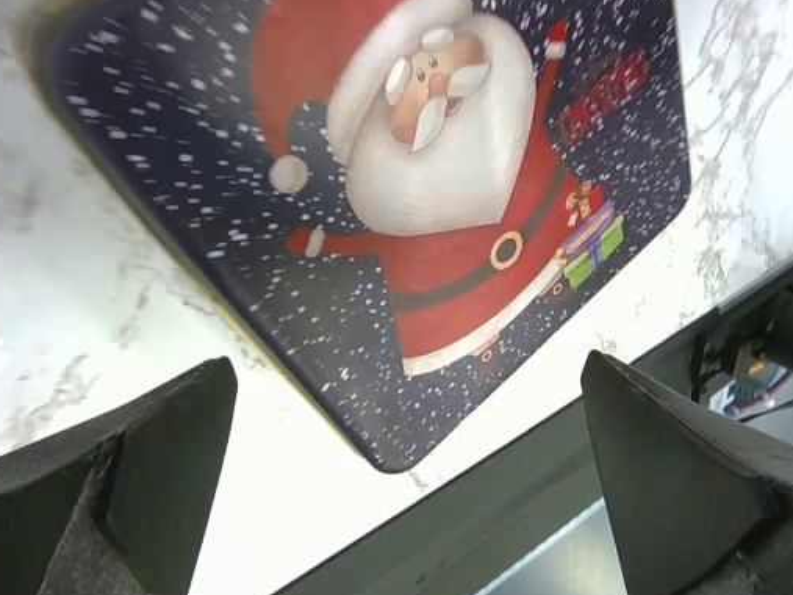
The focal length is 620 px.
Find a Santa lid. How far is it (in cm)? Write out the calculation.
Pixel: (357, 7)
Edges: (270, 4), (376, 94)
Size in pixels = sqrt((376 - 270)**2 + (94 - 4)**2) = 139 px
Actual size ~ 3.1 cm
Distance = focal length * actual size / size in pixels = 620 * 3.1 / 139 = 13.8 cm
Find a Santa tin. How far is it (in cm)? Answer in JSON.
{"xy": [426, 124], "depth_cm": 15.7}
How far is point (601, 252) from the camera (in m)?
0.225
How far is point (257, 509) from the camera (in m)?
0.270
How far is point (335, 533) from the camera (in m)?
0.307
